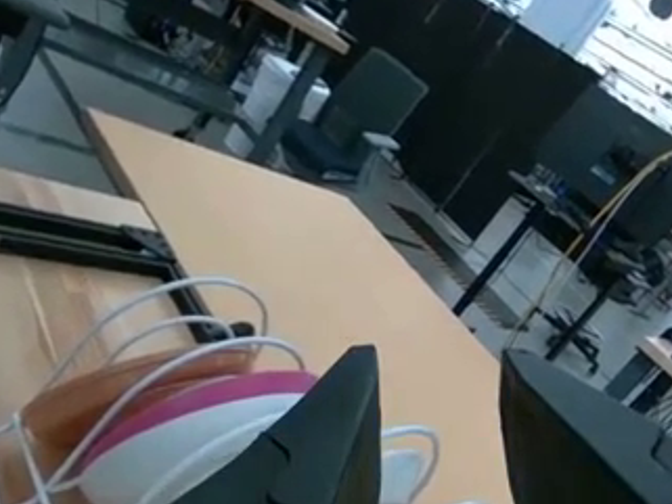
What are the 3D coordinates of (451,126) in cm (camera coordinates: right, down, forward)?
(90.3, -97.4, 524.6)

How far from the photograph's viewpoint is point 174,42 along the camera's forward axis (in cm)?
375.3

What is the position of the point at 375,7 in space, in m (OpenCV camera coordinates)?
(0.334, -1.990, 5.536)

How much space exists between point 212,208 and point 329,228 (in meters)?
0.357

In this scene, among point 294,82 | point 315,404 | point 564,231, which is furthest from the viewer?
point 294,82

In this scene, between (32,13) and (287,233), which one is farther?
(287,233)

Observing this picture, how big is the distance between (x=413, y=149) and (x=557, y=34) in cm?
137.7

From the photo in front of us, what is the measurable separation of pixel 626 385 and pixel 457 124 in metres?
3.069

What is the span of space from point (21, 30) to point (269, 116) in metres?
2.588

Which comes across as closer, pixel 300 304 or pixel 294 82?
pixel 300 304

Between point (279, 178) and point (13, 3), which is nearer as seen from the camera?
point (13, 3)

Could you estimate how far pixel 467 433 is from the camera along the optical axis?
107.1cm

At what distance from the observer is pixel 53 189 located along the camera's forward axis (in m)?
0.943

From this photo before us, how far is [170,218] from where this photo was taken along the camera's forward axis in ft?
3.601

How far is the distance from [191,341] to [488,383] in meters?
0.689

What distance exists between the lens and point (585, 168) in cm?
285.4

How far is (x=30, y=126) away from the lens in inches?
117.53

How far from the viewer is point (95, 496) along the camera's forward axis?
48.8cm

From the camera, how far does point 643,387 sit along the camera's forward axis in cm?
255.7

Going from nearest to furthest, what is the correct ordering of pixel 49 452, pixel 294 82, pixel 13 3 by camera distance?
1. pixel 49 452
2. pixel 13 3
3. pixel 294 82

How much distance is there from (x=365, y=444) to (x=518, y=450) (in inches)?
1.08

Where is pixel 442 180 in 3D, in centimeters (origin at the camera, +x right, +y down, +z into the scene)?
(84.3, -55.5, 527.9)

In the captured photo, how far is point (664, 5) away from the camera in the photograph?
4.291 m
